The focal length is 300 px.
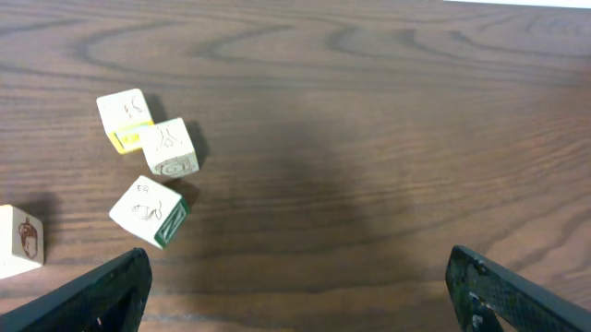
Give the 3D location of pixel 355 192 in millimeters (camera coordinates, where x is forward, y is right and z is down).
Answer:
(235, 49, 22)

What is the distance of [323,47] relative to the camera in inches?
12.27

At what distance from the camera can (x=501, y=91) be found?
1.069ft

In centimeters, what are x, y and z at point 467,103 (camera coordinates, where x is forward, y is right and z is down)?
(30.7, 18.1, -6.3)

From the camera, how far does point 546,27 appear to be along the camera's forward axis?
0.41 m

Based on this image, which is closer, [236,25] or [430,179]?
[430,179]

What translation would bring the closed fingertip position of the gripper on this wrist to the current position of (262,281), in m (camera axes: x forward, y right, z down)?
(0.098, -0.019, 0.041)

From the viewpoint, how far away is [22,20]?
26.3 cm

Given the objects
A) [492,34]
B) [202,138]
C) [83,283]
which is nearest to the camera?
[83,283]

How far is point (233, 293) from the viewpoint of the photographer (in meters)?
0.19

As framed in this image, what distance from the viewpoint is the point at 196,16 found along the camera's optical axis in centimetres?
30.3

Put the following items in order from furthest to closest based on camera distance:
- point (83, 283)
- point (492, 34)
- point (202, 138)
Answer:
point (492, 34) → point (202, 138) → point (83, 283)

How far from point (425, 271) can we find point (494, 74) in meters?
0.26

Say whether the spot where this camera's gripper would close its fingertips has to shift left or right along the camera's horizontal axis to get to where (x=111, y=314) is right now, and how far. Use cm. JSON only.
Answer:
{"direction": "left", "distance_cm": 5.0}

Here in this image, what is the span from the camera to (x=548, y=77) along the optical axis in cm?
35.4

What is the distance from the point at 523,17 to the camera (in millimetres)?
413

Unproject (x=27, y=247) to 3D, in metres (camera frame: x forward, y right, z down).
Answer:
(0.165, -0.148, 0.046)

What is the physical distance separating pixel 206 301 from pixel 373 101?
0.22 metres

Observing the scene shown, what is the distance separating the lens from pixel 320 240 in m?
0.21

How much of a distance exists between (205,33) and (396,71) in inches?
7.80

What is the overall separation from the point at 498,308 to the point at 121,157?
0.758 ft

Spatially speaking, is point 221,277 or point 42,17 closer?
point 221,277

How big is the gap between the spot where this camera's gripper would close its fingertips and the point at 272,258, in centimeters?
11.1

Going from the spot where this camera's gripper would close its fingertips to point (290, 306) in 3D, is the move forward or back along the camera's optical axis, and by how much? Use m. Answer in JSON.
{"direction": "forward", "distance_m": 0.093}

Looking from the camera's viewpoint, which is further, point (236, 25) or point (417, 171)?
point (236, 25)

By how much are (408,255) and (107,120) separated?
0.23 metres

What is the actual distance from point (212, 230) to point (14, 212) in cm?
10.8
